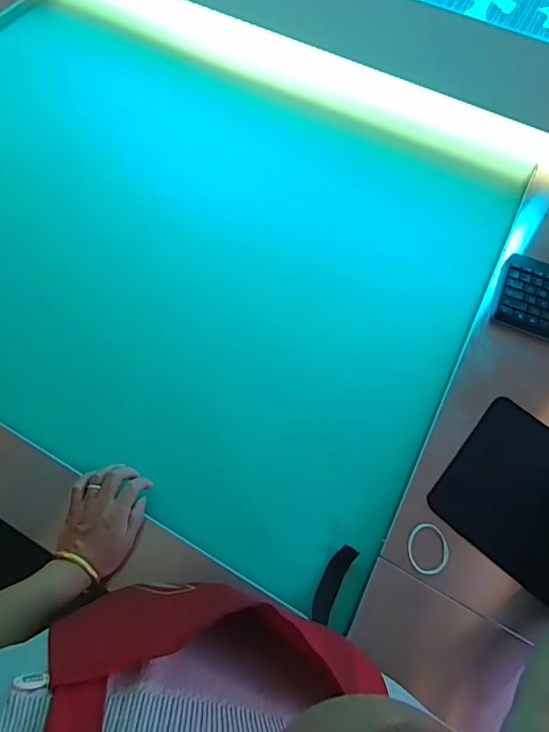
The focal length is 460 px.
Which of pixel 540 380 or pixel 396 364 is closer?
pixel 540 380

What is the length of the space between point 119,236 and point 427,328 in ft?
2.266

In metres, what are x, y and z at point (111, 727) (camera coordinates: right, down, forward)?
(-0.075, 0.163, 0.215)

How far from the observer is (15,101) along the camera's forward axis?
1054 mm

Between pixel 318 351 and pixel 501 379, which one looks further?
pixel 318 351

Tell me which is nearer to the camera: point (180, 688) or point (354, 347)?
point (180, 688)

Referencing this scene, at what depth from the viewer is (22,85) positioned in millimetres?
1089

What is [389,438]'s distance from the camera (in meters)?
0.873

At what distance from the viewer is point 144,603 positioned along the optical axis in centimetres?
30.2

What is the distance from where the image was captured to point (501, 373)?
2.381 feet

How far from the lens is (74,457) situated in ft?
2.641

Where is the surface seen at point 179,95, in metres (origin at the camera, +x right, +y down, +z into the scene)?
(-0.256, -0.726, 1.180)

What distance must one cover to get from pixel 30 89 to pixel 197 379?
86.4cm

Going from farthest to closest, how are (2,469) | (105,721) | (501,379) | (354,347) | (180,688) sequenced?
(2,469) > (354,347) > (501,379) > (180,688) > (105,721)

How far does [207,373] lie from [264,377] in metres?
0.118

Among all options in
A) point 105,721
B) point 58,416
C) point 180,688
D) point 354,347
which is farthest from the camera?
point 354,347

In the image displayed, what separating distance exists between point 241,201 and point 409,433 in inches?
27.40

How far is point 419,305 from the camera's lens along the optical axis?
875mm

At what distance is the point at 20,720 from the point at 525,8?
161.0 cm

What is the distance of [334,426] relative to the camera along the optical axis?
924mm

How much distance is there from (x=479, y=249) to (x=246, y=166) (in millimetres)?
631

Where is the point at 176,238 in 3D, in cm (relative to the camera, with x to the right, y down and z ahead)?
(-22.9, -29.9, 104.1)

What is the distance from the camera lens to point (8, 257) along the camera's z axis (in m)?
0.907
